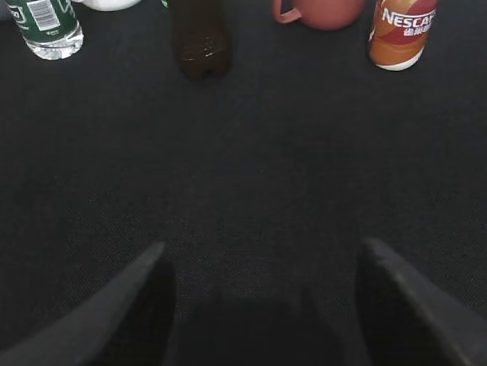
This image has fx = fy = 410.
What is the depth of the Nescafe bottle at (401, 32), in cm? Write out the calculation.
Real size ≈ 5.1 cm
Endpoints: (371, 27), (427, 38)
Size in pixels = √((427 − 371)² + (38 − 27)²) = 57 px
Distance from the camera = focal length × real size / size in pixels = 410 × 5.1 / 57 = 36.7 cm
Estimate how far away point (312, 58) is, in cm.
40.6
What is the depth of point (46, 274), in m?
0.285
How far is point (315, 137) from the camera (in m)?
0.349
